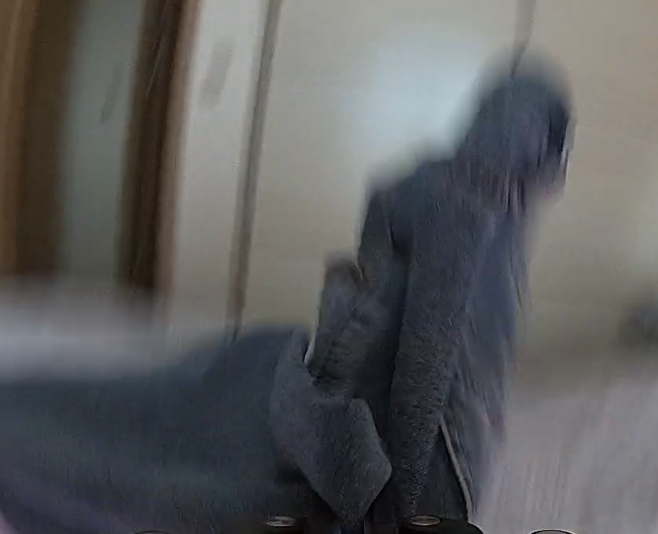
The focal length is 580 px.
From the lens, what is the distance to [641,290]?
1.739m

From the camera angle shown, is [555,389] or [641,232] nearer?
[555,389]

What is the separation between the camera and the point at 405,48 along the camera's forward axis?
1798 millimetres

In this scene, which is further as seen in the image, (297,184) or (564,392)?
(297,184)

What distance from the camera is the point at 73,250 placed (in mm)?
2152

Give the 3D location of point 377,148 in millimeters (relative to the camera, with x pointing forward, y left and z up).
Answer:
(1879, -157, 389)

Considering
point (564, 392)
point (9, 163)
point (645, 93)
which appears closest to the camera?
point (564, 392)

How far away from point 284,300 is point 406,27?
101.6 cm

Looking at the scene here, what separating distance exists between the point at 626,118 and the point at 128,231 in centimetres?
179.3

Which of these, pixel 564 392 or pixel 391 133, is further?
pixel 391 133

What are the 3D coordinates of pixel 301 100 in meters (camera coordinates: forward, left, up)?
(1.885, 0.092, 0.558)

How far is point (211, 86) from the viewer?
1.882m

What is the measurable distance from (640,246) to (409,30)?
3.367 feet

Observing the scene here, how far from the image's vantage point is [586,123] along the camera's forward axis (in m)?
1.708

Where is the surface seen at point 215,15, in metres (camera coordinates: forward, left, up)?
(1.831, 0.381, 0.867)

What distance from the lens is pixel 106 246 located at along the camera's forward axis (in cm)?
213.7

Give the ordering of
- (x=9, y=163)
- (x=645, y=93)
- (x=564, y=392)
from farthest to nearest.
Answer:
(x=9, y=163) → (x=645, y=93) → (x=564, y=392)

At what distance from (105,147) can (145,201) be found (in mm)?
263

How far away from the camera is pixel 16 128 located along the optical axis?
192.8 cm

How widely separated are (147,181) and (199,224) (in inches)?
11.08

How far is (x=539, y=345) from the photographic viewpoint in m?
1.851

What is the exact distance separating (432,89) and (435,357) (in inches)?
71.72

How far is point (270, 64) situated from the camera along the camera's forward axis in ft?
6.139
